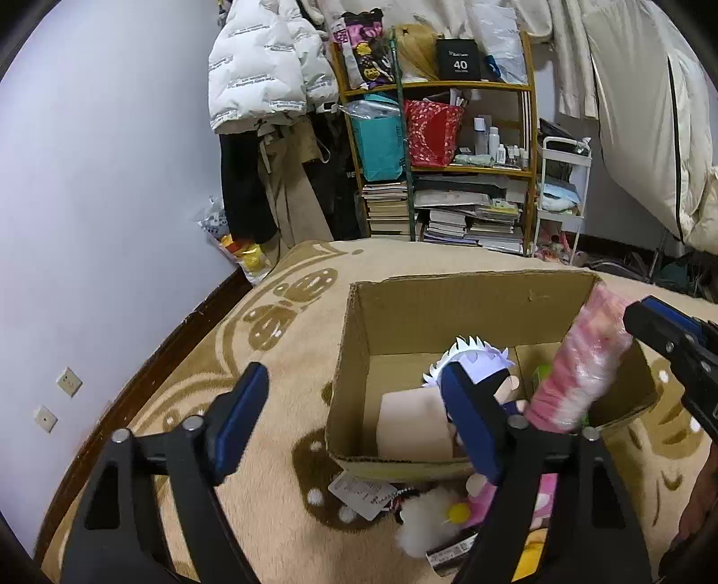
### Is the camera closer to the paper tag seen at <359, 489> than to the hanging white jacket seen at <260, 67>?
yes

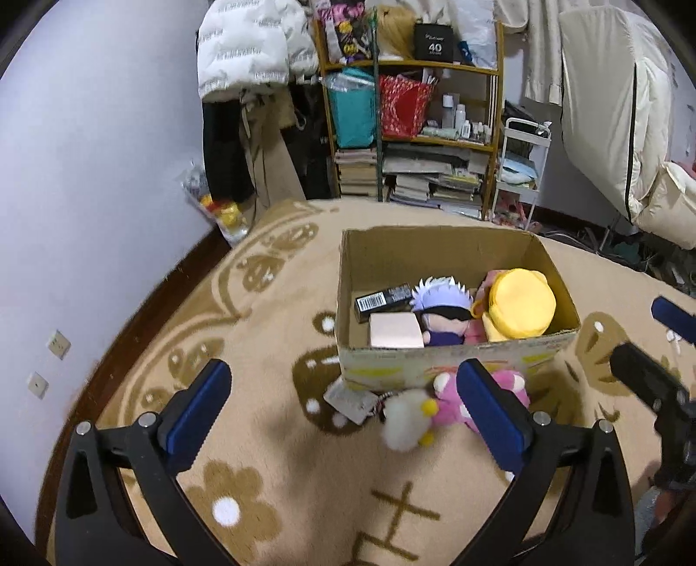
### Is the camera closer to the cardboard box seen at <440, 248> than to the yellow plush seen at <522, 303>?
no

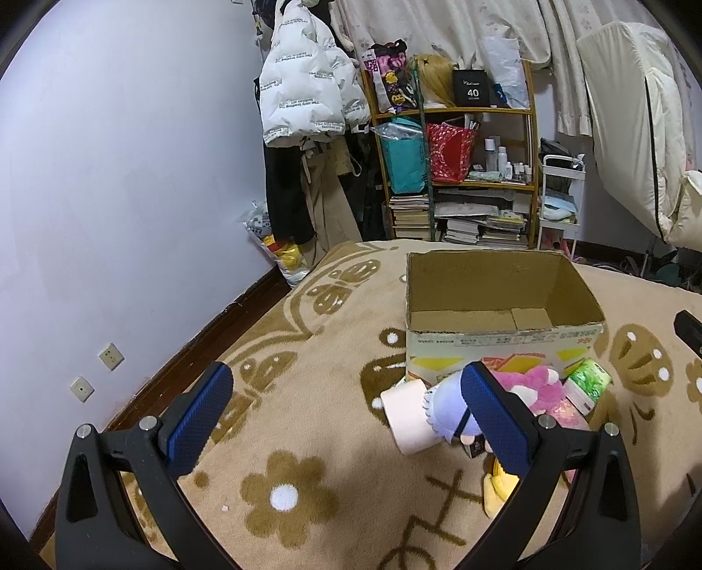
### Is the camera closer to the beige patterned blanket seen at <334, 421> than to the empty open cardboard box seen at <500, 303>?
yes

